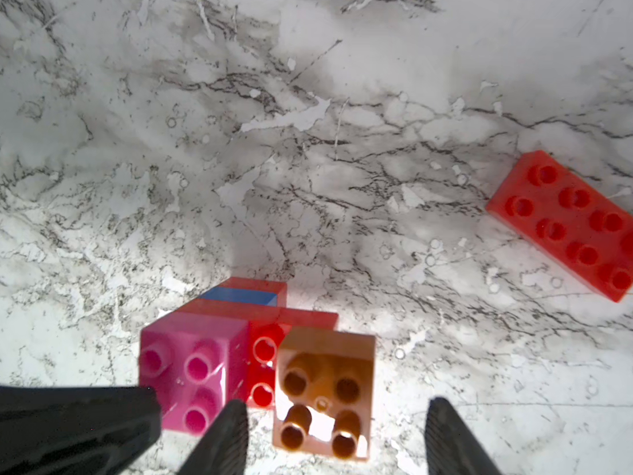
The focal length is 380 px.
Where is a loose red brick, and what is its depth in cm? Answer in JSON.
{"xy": [576, 223], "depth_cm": 16.6}
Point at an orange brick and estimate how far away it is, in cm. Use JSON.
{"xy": [325, 395], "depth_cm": 12.2}
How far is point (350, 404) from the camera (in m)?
0.121
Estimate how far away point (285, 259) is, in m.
0.202
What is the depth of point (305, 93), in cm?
19.9
